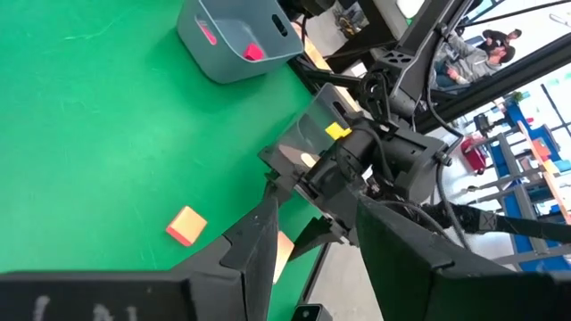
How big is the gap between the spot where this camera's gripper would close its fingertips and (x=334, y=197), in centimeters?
22.3

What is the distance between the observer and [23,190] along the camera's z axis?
0.789 feet

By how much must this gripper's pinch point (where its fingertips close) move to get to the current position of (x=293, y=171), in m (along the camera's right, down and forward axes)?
(-0.002, -0.009, 0.245)

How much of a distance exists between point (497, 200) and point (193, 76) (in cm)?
458.7

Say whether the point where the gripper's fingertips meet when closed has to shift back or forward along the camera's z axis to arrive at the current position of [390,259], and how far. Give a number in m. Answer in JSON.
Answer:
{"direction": "back", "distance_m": 0.034}

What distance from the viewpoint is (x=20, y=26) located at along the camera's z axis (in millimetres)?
293

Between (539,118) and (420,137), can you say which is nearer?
(420,137)

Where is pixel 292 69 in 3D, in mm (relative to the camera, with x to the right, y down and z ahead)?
(10, -206, 636)

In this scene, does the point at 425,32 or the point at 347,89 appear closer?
the point at 425,32

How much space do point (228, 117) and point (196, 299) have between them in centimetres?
42.6

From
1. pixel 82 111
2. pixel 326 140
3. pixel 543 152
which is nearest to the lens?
pixel 82 111

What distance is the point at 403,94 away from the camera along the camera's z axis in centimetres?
36.2

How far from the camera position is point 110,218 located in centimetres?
27.7

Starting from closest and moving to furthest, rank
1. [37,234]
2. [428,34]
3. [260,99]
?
[37,234] < [428,34] < [260,99]

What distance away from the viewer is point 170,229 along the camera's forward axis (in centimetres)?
29.8

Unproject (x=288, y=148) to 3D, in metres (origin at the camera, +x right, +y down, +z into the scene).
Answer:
(0.001, -0.023, 0.446)

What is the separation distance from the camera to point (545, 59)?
0.462m

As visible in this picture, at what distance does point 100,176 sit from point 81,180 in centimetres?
1.6

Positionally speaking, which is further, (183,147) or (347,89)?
(347,89)

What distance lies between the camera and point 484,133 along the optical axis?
4.430m

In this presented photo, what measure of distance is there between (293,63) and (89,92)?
0.402m

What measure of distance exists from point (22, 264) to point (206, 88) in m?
0.301

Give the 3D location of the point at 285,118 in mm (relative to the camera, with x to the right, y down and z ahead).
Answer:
(-5, -86, 549)

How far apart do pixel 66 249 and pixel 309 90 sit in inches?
20.57

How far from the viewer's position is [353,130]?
1.191ft

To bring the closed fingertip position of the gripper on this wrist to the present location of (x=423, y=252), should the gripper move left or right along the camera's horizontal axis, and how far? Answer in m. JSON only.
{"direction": "right", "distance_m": 0.020}

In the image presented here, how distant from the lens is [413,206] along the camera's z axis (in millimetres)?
323
